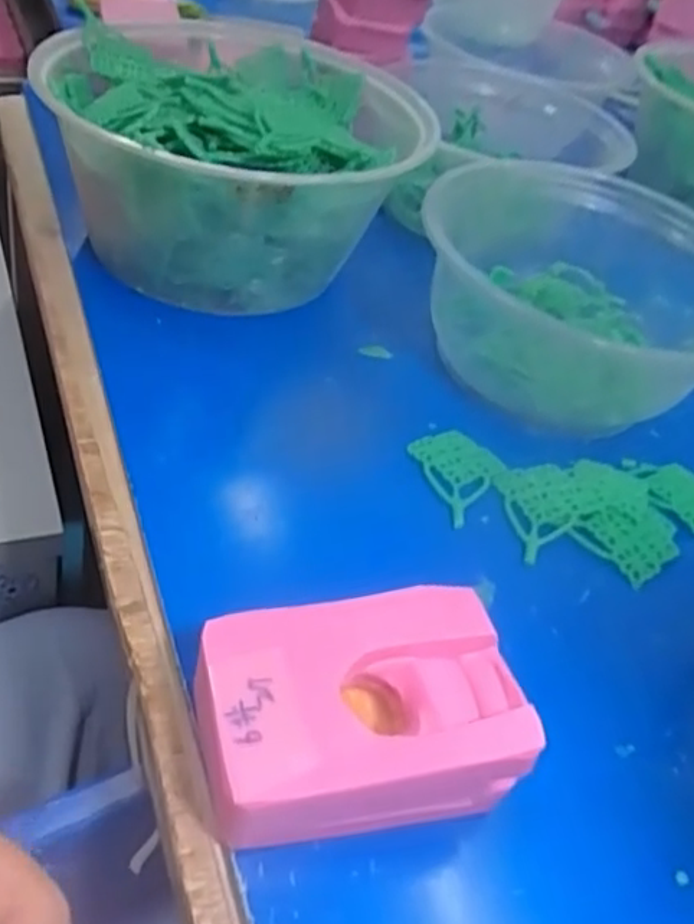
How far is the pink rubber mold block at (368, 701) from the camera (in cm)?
19.9
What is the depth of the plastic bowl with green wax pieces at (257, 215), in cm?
36.8
